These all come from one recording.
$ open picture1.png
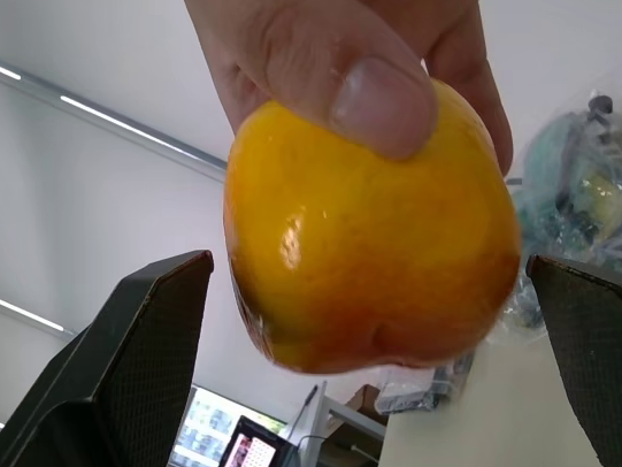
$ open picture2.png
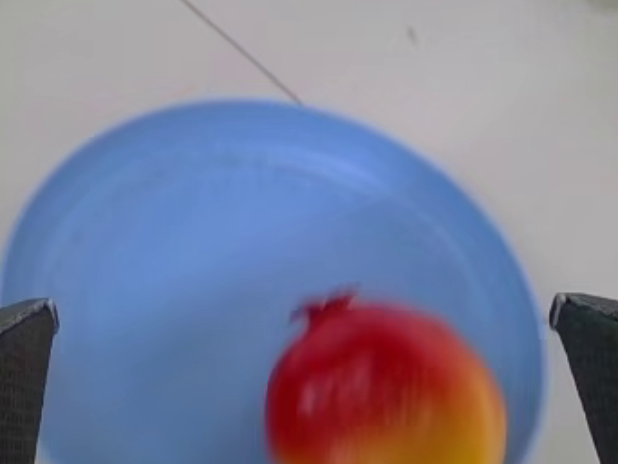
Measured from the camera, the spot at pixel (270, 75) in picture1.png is 7.9cm away.
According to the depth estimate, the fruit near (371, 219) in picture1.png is 7.6cm from the camera.
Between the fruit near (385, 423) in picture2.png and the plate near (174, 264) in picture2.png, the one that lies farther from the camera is the plate.
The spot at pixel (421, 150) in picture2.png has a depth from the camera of 36.4cm.
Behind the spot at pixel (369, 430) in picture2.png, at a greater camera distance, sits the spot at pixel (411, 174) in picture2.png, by 13.6cm.
